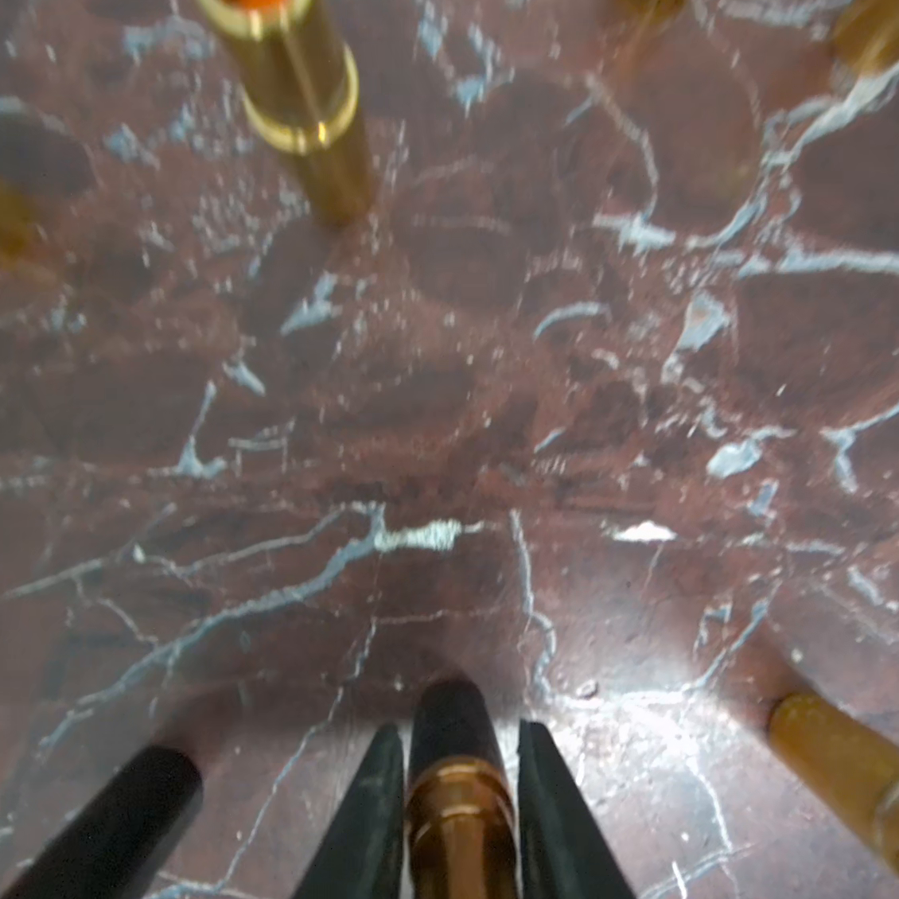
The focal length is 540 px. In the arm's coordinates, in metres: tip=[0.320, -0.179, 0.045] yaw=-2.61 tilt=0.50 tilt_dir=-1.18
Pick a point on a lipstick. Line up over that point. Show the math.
Lipstick: at (462, 803)
Spot straight below the gripper: (460, 744)
Offset right in the image: about -0.001 m
Offset up in the image: about -0.005 m
Image right, in the arm's axes = (cos(yaw), sin(yaw)) = (cos(-2.61), sin(-2.61)) = (-0.862, -0.507)
Image up, in the arm's axes = (-sin(yaw), cos(yaw)) = (0.507, -0.862)
Move = offset right * image right + offset up * image up = -0.001 * (-0.862, -0.507) + (-0.005) * (0.507, -0.862) = (-0.002, 0.005) m
Target = tip + move = (0.320, -0.179) + (-0.002, 0.005) = (0.318, -0.174) m
Length of the move = sqrt((-0.002)^2 + 0.005^2) = 0.005 m
Lined up before moving (within 0.02 m)? 0.005 < 0.02, so yes
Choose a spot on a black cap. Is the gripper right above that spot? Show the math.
Black cap: at (111, 827)
Spot straight below the gripper: (460, 744)
Offset right in the image: about -0.066 m
Offset up in the image: about -0.018 m
Image right, in the arm's axes = (cos(yaw), sin(yaw)) = (cos(-2.61), sin(-2.61)) = (-0.862, -0.507)
Image up, in the arm's axes = (-sin(yaw), cos(yaw)) = (0.507, -0.862)
Move = offset right * image right + offset up * image up = -0.066 * (-0.862, -0.507) + (-0.018) * (0.507, -0.862) = (0.048, 0.049) m
Target = tip + move = (0.320, -0.179) + (0.048, 0.049) = (0.368, -0.130) m
Length of the move = sqrt(0.048^2 + 0.049^2) = 0.069 m
Lined up (within 0.02 m)? 0.069 >= 0.02, so no
